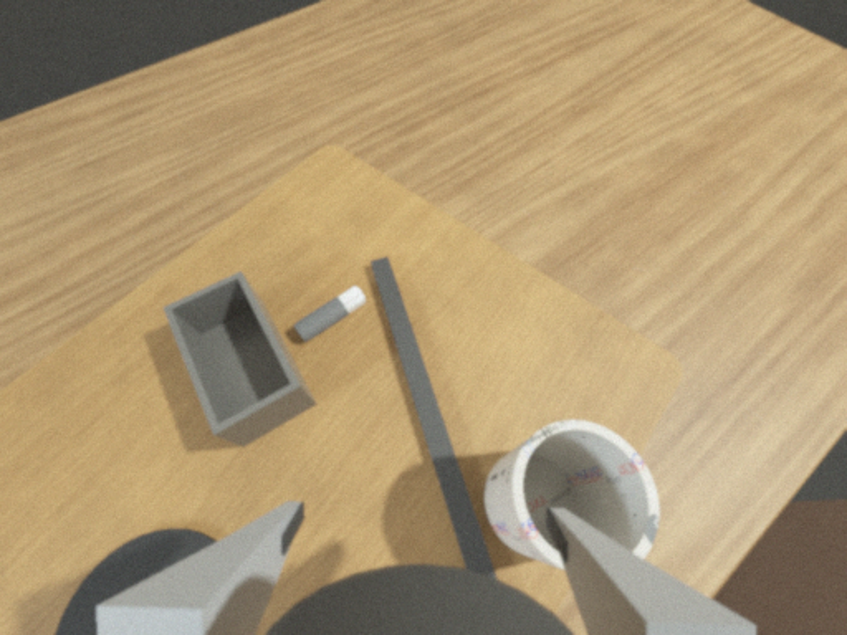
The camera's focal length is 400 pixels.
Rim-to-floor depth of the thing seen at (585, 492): 7.6 cm
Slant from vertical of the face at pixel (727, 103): 90 degrees
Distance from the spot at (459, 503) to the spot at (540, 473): 5.1 cm
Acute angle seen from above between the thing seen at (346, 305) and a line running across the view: 38 degrees
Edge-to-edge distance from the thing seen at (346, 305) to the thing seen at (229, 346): 1.1 cm
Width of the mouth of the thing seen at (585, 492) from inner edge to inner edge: 5.0 cm
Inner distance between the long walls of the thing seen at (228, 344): 4.1 cm
